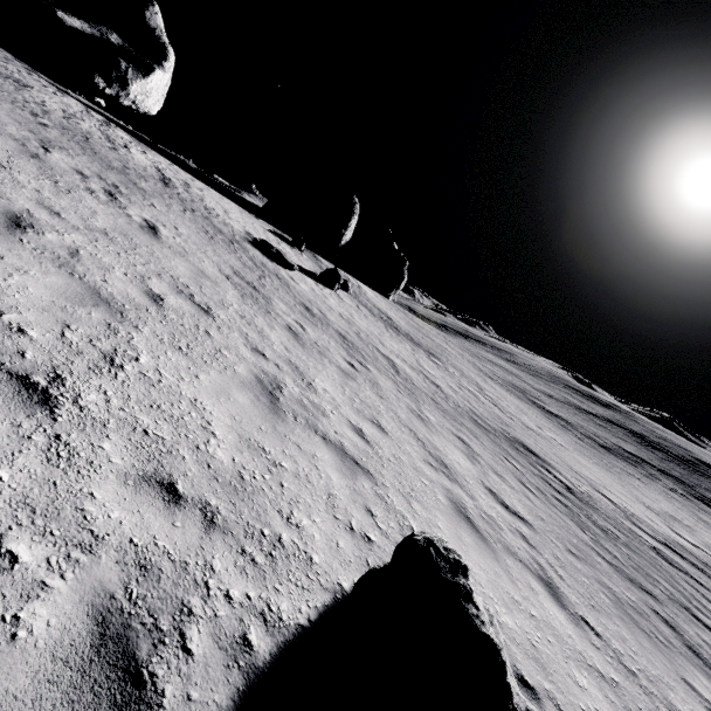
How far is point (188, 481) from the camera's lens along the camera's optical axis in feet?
11.1

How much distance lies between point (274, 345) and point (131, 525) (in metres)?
5.48

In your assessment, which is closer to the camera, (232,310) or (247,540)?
(247,540)

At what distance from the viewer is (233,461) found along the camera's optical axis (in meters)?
4.01

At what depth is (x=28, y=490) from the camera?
244 cm

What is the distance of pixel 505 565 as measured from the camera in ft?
20.0

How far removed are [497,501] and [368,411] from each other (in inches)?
145

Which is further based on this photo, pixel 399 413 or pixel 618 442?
pixel 618 442

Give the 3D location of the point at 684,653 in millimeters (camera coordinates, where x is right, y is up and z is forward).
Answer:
(6543, -5920, 7548)

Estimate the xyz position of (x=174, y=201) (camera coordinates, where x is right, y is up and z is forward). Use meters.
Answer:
(-6.74, 5.73, 13.84)

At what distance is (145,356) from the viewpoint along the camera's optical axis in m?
4.56

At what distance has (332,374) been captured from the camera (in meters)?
8.89

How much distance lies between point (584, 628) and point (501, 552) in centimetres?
153

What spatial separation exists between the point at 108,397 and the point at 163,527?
1.50 metres

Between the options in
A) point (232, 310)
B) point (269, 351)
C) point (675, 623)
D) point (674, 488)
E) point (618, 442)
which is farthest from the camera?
point (618, 442)

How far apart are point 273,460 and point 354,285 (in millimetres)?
31828

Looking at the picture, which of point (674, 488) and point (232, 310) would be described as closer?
point (232, 310)

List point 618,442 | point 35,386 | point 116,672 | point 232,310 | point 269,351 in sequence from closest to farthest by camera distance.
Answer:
point 116,672 → point 35,386 → point 269,351 → point 232,310 → point 618,442

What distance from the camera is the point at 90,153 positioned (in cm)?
1163

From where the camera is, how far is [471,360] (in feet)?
134

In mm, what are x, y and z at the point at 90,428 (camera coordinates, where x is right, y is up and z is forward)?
(-2246, -619, 3160)

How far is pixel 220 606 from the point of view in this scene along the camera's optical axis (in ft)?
8.62

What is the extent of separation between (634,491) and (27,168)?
30.3 meters
